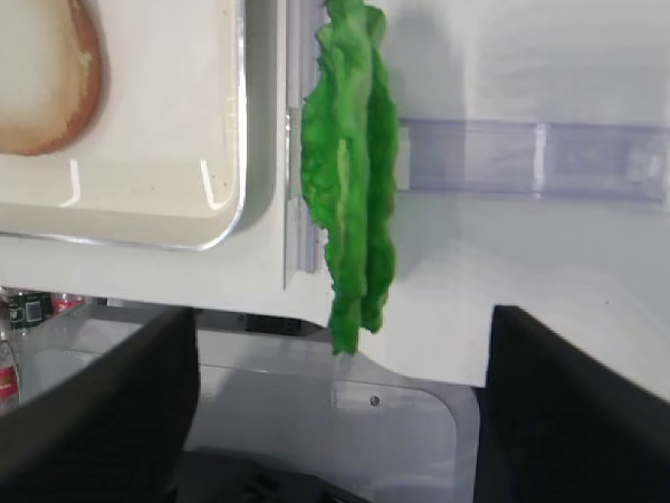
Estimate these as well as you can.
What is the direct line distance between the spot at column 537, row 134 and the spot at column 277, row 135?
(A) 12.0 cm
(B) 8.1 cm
A

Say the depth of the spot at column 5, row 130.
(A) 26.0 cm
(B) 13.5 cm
A

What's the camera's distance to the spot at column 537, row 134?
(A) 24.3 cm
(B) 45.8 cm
A

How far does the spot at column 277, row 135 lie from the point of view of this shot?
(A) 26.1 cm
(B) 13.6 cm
A

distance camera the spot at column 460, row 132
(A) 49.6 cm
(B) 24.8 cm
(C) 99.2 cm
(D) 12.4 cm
B

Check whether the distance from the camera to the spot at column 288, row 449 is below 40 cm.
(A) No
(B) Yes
A

